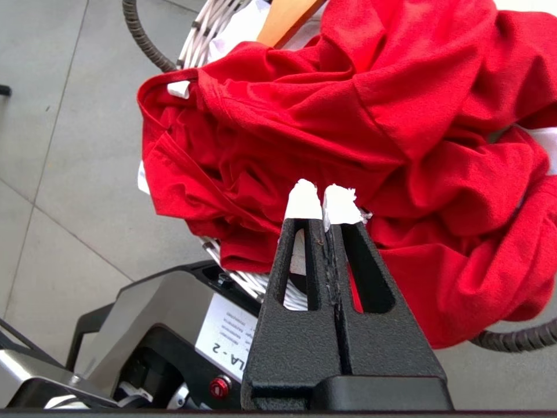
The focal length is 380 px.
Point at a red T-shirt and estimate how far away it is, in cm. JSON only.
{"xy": [379, 128], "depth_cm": 19.8}
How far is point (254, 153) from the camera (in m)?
0.261
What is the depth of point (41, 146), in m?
1.076
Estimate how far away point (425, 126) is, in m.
0.195
